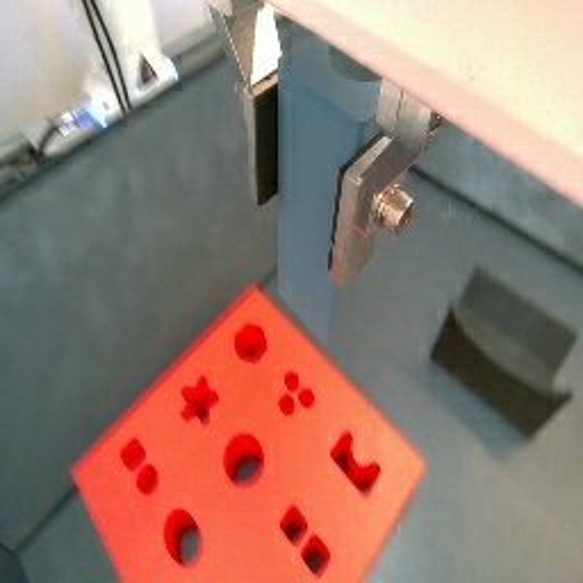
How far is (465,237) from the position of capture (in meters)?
0.52

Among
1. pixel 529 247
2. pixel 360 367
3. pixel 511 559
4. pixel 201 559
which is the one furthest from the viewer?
pixel 529 247

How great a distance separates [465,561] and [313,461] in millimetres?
158

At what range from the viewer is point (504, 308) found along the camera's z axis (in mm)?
431

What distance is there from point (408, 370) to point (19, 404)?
410 mm

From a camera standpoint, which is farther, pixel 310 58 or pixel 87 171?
pixel 87 171

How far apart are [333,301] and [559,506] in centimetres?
33.4

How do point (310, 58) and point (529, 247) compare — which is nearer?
point (310, 58)

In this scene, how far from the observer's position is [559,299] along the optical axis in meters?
0.46

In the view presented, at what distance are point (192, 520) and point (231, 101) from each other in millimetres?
367

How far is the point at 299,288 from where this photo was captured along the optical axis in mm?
192

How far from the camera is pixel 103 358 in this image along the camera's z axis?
1.241 feet

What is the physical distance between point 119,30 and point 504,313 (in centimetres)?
58.0

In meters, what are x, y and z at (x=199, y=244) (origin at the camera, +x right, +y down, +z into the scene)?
(-0.104, -0.045, 0.435)

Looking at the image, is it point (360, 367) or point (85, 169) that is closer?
point (85, 169)

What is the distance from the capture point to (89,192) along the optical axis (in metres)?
0.37

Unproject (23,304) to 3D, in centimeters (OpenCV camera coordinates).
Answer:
(-25.2, 0.7, 34.1)

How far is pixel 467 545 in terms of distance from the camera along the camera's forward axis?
332 mm

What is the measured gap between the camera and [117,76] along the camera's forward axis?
20.52 inches

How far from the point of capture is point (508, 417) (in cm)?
38.3

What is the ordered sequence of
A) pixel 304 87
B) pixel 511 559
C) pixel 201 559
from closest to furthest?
pixel 304 87
pixel 201 559
pixel 511 559

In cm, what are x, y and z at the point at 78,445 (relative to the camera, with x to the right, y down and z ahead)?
(-21.3, 11.7, 36.5)

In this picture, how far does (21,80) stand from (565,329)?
110.8 centimetres
